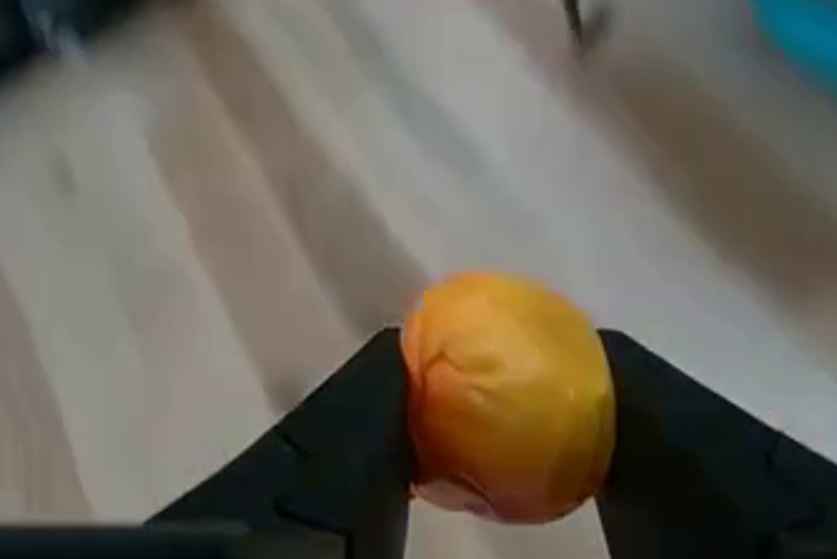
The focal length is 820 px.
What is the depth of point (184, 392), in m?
0.347
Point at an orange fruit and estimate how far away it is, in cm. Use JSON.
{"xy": [504, 394], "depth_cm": 8.7}
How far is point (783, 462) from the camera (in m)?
0.068
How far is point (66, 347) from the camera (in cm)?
37.8
